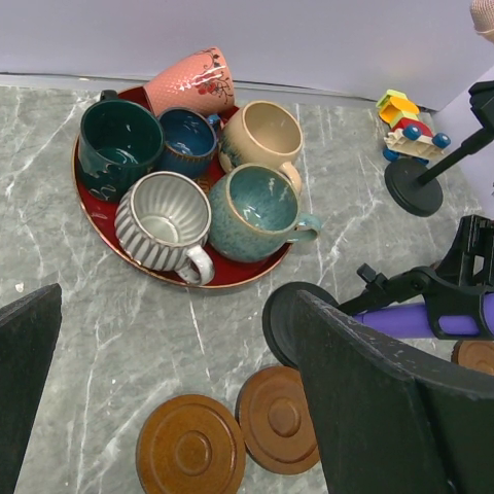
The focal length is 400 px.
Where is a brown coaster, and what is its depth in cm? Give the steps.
Pixel: (190, 447)
Endpoints: (138, 444), (243, 444)
Size in pixels = 243 - 138 = 105 px
Real size ~ 10.6 cm
Depth = focal length * real size / size in pixels = 400 * 10.6 / 105 = 40.4 cm
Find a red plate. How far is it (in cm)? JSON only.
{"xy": [232, 273], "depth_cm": 48.3}
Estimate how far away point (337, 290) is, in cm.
53.8
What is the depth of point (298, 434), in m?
0.429
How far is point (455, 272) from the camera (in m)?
0.511
